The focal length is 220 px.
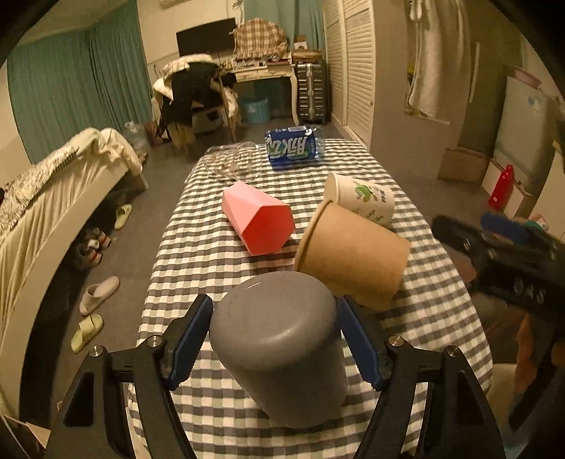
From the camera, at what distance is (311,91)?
1.788 metres

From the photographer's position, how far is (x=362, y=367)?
2.76 inches

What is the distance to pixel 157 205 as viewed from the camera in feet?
4.221

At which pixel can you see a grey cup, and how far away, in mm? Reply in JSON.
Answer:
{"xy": [278, 346], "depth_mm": 76}

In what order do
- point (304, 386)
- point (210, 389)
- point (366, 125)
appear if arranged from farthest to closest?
1. point (366, 125)
2. point (210, 389)
3. point (304, 386)

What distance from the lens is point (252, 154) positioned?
1.407 ft

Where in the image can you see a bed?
(45, 198)

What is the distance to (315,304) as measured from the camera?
9.1 centimetres

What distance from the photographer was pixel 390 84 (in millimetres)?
830

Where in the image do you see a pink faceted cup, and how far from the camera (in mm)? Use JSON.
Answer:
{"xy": [257, 222], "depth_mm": 221}

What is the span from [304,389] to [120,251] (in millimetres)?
1299

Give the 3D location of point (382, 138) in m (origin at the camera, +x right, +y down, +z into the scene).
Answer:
(0.650, -0.623, 1.088)

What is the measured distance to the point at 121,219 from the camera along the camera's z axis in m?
1.197

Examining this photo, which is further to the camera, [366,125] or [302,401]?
[366,125]

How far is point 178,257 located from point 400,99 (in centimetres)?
133.5

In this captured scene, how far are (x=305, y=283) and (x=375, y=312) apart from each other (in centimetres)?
13.4

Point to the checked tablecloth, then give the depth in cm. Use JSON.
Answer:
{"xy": [197, 254], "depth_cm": 26.7}

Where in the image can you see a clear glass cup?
(236, 162)

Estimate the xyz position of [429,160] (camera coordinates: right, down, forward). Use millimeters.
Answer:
(1058, -554, 1138)

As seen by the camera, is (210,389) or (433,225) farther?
(210,389)

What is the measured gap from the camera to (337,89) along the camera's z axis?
1682 millimetres

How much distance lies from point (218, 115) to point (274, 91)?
713mm
